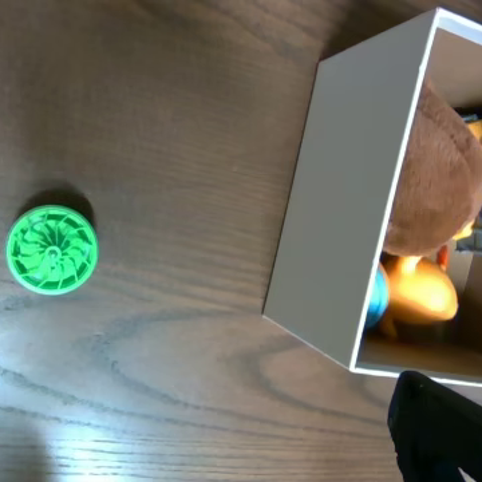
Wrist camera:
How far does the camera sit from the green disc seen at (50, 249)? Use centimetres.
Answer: 24.7
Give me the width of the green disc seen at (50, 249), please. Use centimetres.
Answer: 5.0
